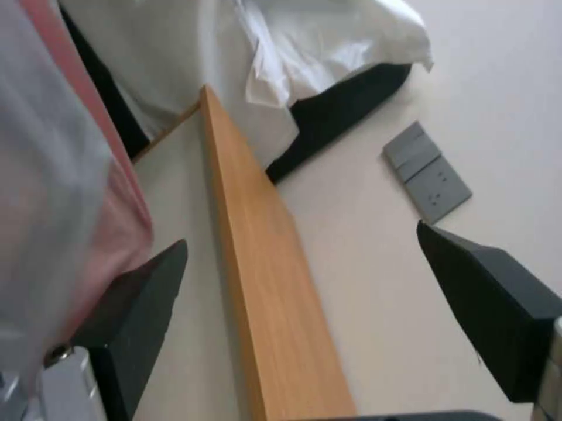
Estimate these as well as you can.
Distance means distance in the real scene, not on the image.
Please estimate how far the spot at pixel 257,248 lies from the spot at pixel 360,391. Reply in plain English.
distance from the spot at pixel 257,248 to the spot at pixel 360,391 is roughly 32.1 centimetres
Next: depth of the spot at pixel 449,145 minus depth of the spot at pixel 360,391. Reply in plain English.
The depth of the spot at pixel 449,145 exceeds that of the spot at pixel 360,391 by 7.8 centimetres.
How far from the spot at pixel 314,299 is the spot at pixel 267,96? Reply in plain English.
The distance from the spot at pixel 267,96 to the spot at pixel 314,299 is 30.3 centimetres.
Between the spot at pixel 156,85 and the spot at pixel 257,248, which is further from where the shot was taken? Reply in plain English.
In this photo, of the spot at pixel 257,248 and the spot at pixel 156,85, the more distant one is the spot at pixel 156,85.
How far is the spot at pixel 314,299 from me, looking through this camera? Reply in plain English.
The z-distance from the camera to the spot at pixel 314,299 is 52.9 centimetres.
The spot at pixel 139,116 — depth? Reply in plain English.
The distance between the lens and the spot at pixel 139,116 is 49.2 centimetres.
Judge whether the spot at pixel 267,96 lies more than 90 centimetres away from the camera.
No
